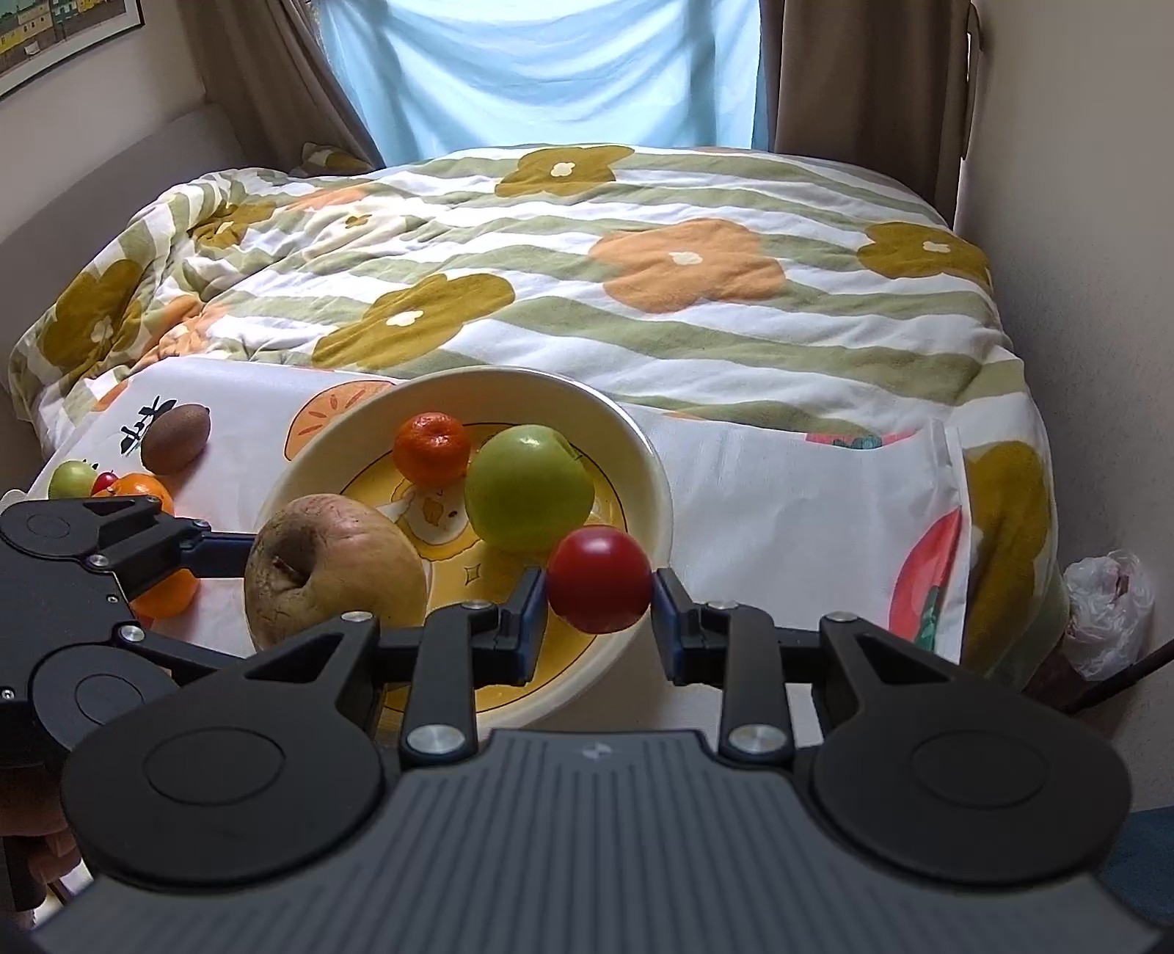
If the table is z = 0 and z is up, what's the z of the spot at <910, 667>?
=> Approx. 13.2 cm
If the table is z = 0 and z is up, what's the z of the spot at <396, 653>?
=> Approx. 13.1 cm
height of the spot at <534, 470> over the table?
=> Approx. 5.2 cm
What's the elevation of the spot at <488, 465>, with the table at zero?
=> Approx. 5.0 cm
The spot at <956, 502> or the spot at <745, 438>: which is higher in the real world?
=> The spot at <956, 502>
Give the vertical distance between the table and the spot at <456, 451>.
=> Approx. 2.7 cm
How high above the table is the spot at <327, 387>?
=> Approx. 0.0 cm
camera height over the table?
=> Approx. 21.3 cm
